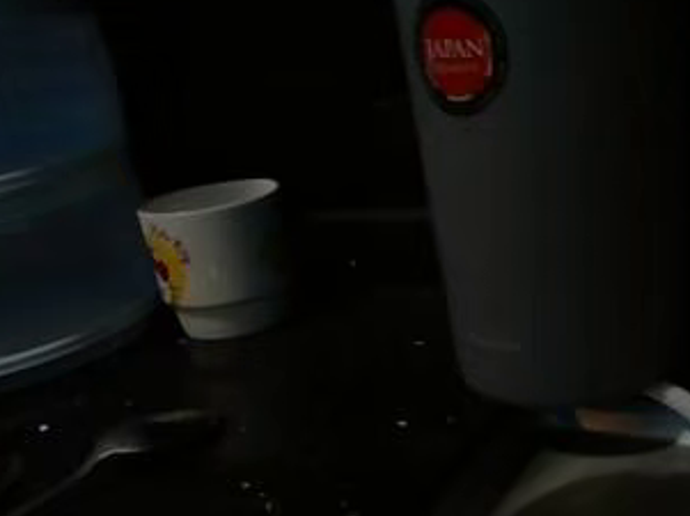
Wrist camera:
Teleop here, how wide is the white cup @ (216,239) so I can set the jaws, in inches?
3.0 in
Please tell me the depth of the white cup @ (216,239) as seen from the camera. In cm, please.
54.1 cm
